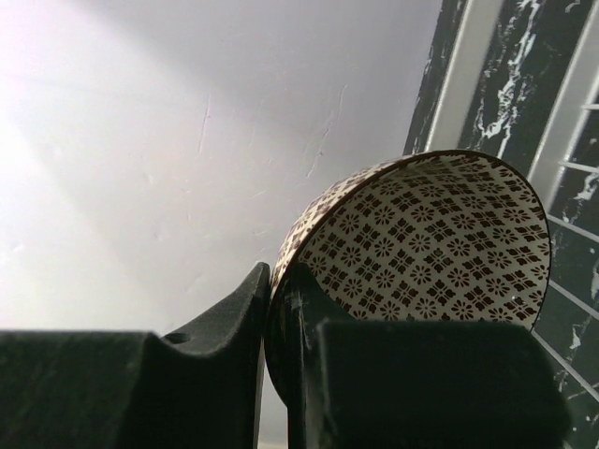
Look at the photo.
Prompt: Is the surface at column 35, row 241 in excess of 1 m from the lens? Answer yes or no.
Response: no

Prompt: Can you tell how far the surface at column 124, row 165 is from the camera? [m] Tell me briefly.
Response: It's roughly 0.629 m from the lens.

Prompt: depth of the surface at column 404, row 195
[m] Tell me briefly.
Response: That's 0.167 m.

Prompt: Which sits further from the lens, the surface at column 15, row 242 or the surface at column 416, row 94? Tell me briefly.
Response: The surface at column 15, row 242 is deeper.

